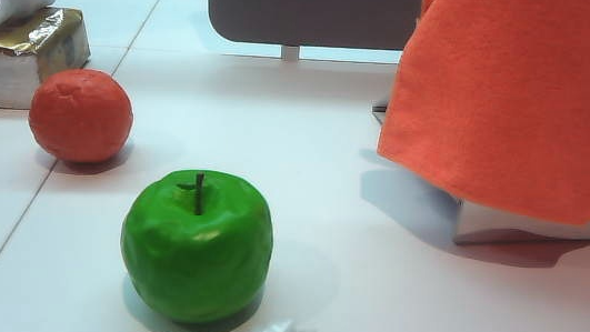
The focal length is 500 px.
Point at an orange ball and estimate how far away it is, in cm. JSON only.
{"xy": [80, 110], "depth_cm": 36.3}
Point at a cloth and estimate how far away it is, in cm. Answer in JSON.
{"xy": [512, 104], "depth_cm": 29.1}
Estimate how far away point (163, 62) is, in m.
0.60
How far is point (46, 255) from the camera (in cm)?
31.5
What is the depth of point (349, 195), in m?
0.39
